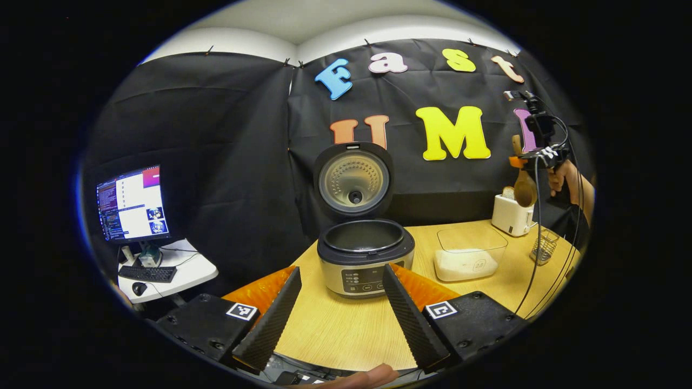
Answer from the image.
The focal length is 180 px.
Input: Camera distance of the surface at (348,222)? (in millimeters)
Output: 433mm
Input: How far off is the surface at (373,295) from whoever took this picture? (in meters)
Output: 0.292m
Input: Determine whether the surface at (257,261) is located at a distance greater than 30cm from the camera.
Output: Yes
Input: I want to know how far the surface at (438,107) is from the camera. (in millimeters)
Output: 605mm
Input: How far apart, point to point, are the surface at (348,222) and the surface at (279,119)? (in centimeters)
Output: 84.7cm
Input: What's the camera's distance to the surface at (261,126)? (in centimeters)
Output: 80.4cm
